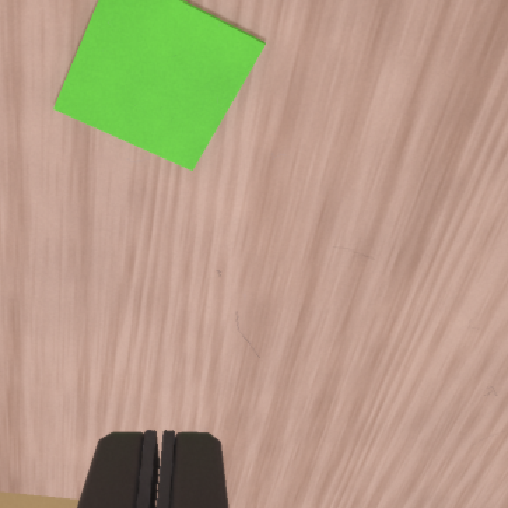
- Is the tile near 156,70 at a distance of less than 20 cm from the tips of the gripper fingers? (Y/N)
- Y
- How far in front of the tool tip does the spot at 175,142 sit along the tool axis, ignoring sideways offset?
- It's 11.5 cm.
